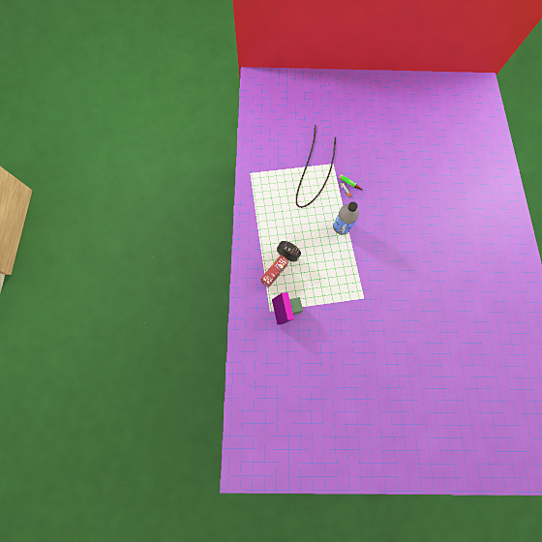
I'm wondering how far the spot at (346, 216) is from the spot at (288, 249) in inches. 8.8
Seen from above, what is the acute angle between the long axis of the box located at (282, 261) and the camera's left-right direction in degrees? 51
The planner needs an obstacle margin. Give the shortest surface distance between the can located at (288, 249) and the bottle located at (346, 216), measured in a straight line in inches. 6.7
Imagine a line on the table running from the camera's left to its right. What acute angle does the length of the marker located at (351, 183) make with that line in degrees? 36
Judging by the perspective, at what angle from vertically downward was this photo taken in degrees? 16
